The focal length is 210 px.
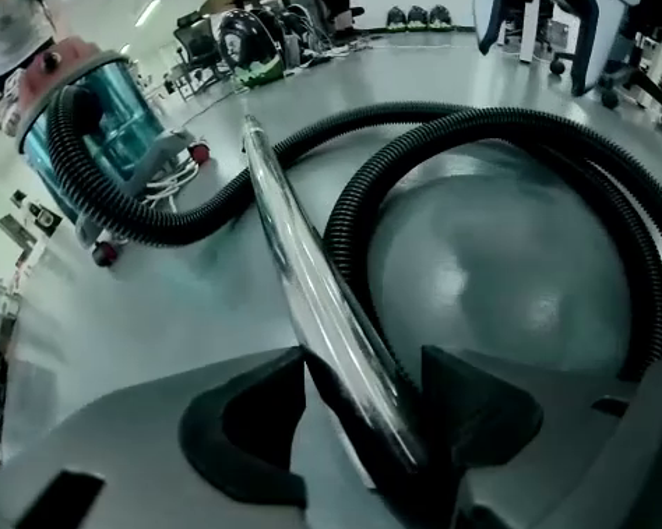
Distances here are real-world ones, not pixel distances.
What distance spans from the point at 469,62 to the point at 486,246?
0.941 metres

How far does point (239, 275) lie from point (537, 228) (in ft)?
1.077

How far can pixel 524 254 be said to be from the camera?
5.84 inches

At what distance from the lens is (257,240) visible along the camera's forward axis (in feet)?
0.846

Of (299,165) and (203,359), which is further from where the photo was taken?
(299,165)

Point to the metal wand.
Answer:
(285,228)

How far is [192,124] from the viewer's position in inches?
33.77

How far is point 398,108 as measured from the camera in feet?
0.863

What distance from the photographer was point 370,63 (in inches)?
27.27

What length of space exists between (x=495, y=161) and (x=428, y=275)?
20.6 cm

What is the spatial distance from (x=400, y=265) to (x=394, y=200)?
0.282ft

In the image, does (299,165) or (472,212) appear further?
(299,165)

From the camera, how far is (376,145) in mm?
298

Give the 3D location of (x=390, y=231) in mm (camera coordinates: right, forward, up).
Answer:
(60, 206, 34)

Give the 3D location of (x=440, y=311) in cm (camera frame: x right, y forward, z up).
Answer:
(8.6, 15.4, -4.0)

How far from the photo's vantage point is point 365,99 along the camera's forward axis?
423 mm

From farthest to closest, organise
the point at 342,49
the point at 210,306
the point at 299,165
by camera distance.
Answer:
1. the point at 342,49
2. the point at 299,165
3. the point at 210,306

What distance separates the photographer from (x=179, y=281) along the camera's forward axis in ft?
0.870
